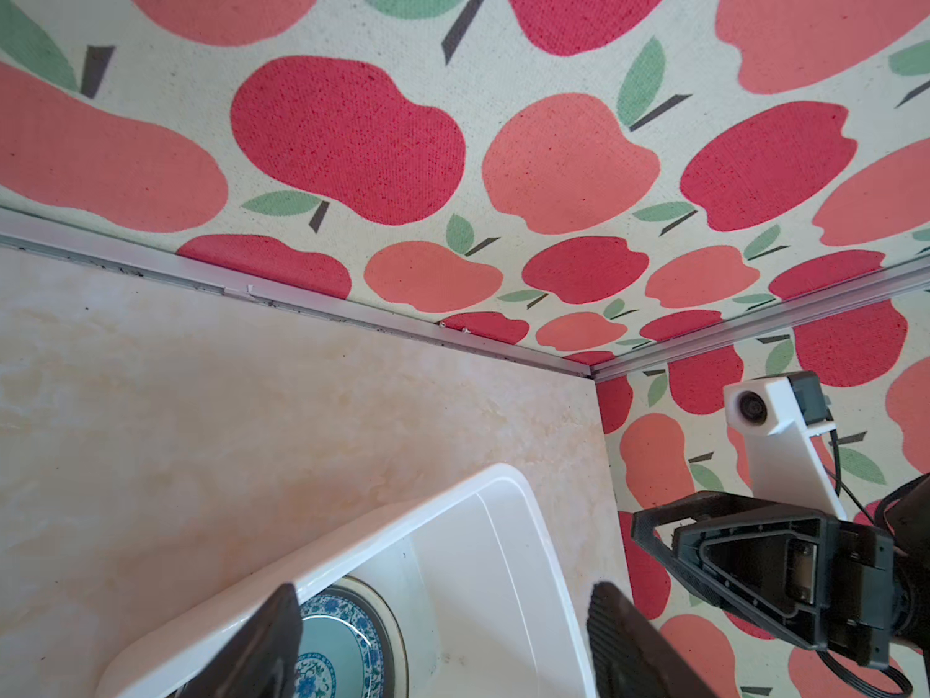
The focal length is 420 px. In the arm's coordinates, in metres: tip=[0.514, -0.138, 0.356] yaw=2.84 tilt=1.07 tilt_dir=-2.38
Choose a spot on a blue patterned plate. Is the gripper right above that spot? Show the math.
Blue patterned plate: at (338, 664)
Where the gripper would land: (165, 569)
Offset right in the image ≈ 0.131 m
Offset up in the image ≈ -0.070 m
Image right, in the arm's axes = (cos(yaw), sin(yaw)) = (cos(2.84), sin(2.84)) = (-0.955, 0.297)
Image up, in the arm's axes = (-sin(yaw), cos(yaw)) = (-0.297, -0.955)
Move = offset right * image right + offset up * image up = 0.131 * (-0.955, 0.297) + (-0.070) * (-0.297, -0.955) = (-0.104, 0.106) m
Target = tip + move = (0.514, -0.138) + (-0.104, 0.106) = (0.410, -0.032) m
Length of the move = sqrt((-0.104)^2 + 0.106^2) = 0.148 m
Lined up (within 0.02 m)? 0.148 >= 0.02, so no
